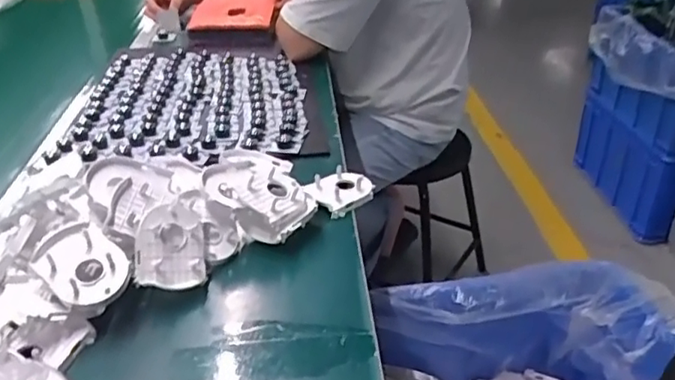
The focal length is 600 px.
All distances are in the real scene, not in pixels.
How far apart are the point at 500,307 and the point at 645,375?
178mm

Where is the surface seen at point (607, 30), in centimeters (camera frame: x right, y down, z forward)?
(66.3, -39.1, 147.9)

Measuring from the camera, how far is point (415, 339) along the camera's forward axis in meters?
0.81

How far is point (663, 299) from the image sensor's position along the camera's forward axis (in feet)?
2.44

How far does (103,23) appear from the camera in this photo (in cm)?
200.8

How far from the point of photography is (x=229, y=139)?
0.82 metres

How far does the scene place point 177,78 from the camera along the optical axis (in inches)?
38.60

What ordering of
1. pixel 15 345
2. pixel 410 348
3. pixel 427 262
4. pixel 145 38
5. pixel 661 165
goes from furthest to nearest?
pixel 427 262, pixel 661 165, pixel 145 38, pixel 410 348, pixel 15 345

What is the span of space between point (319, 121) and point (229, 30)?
0.42m

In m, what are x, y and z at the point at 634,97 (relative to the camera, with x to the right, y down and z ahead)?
(0.747, -0.233, 1.519)

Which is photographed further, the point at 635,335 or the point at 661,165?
the point at 661,165

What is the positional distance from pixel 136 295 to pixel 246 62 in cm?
57.5

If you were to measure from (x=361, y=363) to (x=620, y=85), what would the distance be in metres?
1.31

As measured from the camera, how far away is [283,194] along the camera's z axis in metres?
0.66

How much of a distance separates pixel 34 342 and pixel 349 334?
0.866 ft

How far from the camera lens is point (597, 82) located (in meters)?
1.60

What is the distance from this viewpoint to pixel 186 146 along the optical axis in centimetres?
80.1

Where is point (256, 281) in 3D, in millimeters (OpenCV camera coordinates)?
(-83, 93, 613)

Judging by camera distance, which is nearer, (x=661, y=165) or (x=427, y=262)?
(x=661, y=165)

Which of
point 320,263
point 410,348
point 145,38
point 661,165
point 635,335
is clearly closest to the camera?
point 320,263

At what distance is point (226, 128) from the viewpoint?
2.733 feet

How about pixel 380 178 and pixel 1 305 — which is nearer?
pixel 1 305

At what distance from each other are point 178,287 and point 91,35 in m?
1.73
